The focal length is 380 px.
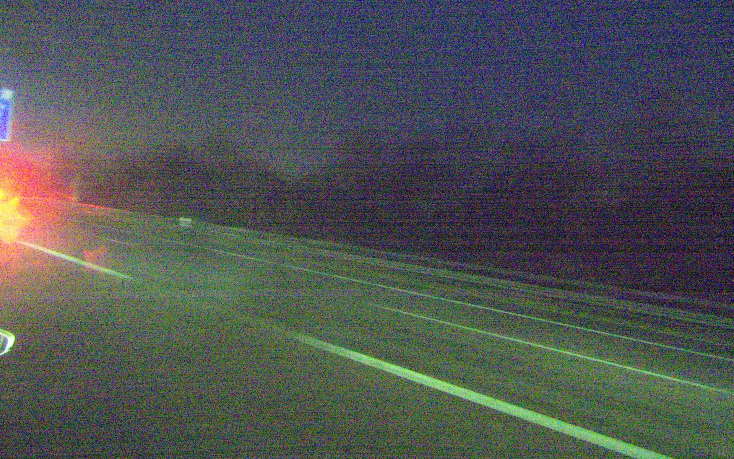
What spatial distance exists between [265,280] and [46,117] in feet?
124

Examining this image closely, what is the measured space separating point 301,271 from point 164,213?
27987mm

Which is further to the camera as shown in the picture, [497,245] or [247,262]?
[497,245]

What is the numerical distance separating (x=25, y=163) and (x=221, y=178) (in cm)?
1727

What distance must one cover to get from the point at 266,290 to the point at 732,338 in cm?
1384

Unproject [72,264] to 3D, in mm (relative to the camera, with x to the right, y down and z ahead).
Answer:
(-6989, 573, 8912)

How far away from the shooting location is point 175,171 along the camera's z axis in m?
39.2

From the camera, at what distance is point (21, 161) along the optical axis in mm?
33873

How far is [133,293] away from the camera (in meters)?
6.88

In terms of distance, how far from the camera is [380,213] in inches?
1283

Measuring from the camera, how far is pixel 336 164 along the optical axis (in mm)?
27479

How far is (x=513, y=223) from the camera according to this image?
23.0 meters

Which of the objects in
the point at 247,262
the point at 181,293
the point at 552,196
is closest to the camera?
the point at 181,293

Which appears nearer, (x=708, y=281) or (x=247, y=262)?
(x=247, y=262)

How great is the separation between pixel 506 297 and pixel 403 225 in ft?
45.6

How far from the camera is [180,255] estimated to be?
14.1 meters

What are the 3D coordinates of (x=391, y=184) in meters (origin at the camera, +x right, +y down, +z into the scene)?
(1.51, -3.58, 25.42)

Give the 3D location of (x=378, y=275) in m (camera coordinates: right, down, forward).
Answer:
(0.44, 1.58, 17.14)

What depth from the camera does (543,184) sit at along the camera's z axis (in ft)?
75.0

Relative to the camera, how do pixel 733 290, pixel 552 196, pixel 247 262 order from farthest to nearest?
pixel 552 196, pixel 733 290, pixel 247 262

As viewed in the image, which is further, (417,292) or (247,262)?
(247,262)

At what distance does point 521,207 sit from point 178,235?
2237 centimetres

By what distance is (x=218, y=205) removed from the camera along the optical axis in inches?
1377
